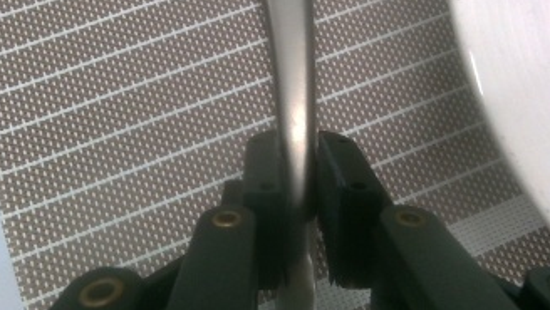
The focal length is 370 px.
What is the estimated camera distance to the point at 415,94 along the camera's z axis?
0.116 m

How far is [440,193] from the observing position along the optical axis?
11.2cm

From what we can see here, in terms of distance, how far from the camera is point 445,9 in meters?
0.121

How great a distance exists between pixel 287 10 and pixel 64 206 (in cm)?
8.6

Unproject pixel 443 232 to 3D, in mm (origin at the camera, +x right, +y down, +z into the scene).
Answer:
(30, 14, 67)

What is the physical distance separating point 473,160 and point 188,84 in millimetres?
92

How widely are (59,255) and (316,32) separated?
100 millimetres

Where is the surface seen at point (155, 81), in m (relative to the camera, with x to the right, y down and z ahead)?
(-0.038, -0.023, 0.112)

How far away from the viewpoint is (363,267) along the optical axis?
0.079 meters

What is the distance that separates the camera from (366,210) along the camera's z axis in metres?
0.074

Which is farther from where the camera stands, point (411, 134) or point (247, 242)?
point (411, 134)

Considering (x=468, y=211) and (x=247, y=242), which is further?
(x=468, y=211)

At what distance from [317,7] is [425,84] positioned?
42 mm

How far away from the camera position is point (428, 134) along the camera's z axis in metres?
0.115

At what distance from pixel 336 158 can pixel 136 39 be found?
2.98 inches

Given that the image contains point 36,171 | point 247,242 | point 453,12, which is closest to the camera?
point 247,242

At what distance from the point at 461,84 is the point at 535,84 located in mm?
32

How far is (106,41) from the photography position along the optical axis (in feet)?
0.371

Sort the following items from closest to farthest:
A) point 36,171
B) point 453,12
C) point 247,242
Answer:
point 247,242, point 453,12, point 36,171

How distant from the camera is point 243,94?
0.113 meters

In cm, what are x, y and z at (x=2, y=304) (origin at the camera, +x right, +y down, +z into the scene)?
(-7.7, 4.2, 10.1)

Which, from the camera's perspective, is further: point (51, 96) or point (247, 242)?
point (51, 96)

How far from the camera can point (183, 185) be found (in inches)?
4.28
